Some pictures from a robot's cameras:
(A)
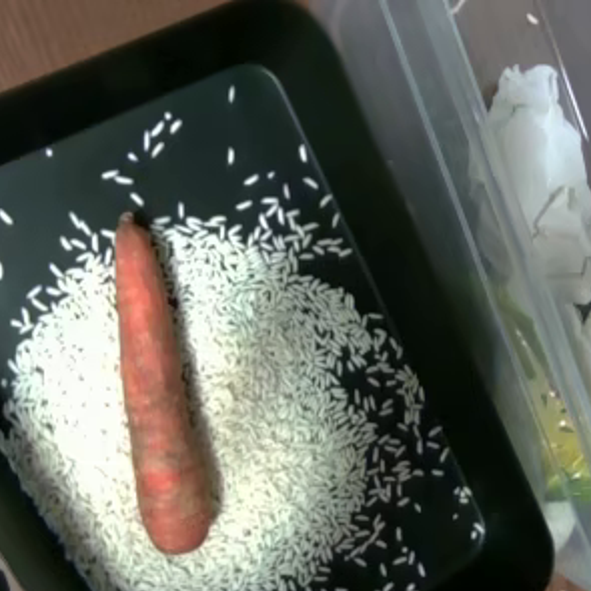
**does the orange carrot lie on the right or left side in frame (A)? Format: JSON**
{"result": "left"}

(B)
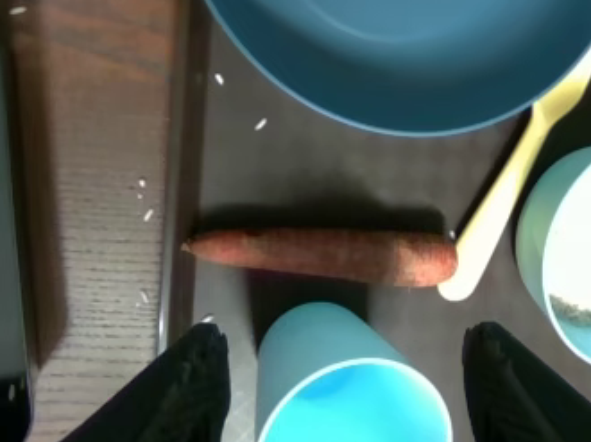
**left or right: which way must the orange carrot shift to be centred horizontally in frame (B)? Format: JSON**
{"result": "left"}

